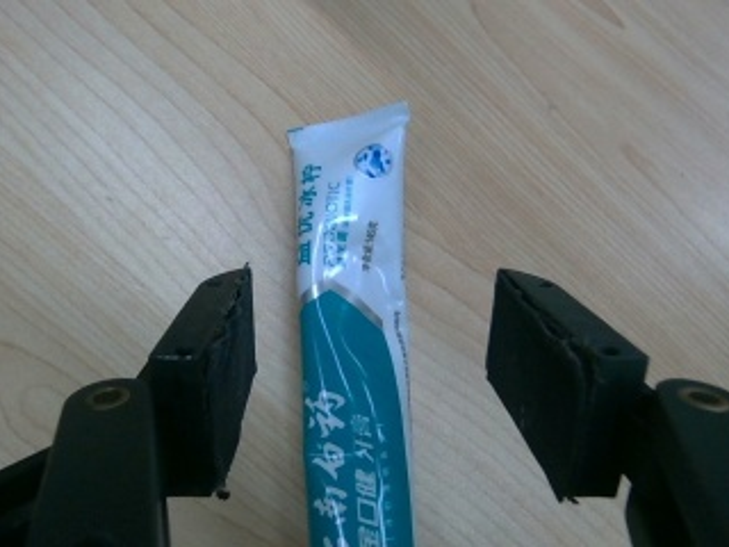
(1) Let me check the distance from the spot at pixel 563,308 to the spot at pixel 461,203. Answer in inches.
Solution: 4.7
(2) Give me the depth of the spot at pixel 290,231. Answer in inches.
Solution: 7.0
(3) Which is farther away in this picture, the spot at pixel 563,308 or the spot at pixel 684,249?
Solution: spot at pixel 684,249
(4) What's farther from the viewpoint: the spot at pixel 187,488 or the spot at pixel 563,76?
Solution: spot at pixel 563,76
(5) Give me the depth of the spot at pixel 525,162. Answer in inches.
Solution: 8.2
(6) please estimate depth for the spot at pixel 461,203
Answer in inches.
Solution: 7.8
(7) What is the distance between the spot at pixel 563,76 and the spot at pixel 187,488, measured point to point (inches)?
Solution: 8.9
